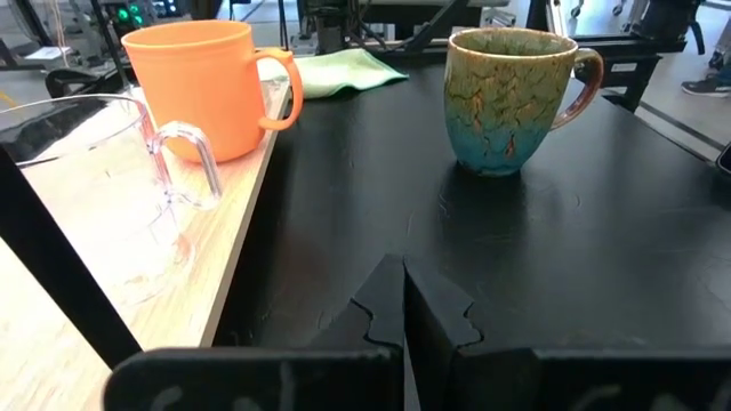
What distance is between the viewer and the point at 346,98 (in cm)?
49.9

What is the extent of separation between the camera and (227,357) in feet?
0.113

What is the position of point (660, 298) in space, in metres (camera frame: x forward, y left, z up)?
(0.225, -0.180, -0.055)

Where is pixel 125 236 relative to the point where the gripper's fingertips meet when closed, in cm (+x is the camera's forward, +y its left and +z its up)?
(5.3, 11.8, 0.7)

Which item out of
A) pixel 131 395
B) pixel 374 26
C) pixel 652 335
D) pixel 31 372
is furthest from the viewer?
pixel 374 26

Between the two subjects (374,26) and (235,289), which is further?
(374,26)

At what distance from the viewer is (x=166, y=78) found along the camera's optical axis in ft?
0.729

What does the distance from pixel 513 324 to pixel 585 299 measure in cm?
5.2

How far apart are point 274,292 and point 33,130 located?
5.79 inches

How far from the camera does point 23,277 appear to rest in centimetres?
20.5

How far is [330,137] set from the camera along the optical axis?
0.411 m

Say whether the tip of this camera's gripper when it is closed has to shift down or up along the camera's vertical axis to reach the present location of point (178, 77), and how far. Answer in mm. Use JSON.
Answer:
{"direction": "up", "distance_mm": 99}

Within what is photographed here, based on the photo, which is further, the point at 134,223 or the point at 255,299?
the point at 255,299

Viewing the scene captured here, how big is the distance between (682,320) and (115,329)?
27.7 cm

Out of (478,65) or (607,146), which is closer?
(478,65)

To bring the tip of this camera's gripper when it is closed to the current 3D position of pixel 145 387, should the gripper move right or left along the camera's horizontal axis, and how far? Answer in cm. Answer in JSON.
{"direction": "left", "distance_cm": 3.2}

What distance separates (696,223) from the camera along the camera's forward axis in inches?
10.98

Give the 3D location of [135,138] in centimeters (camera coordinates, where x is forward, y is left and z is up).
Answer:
(14.8, 9.4, 2.8)

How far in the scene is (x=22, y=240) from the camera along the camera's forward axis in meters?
0.075

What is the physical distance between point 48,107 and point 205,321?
0.121 m

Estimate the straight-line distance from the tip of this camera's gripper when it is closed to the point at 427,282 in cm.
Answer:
2.6

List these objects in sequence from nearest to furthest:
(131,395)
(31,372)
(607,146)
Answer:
(131,395), (31,372), (607,146)

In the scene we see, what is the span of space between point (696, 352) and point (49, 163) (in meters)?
0.175

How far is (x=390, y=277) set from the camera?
0.085 meters

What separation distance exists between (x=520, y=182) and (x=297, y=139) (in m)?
0.234

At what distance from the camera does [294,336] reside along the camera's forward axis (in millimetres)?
214

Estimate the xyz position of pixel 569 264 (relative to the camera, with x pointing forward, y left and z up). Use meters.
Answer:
(0.250, -0.137, -0.038)
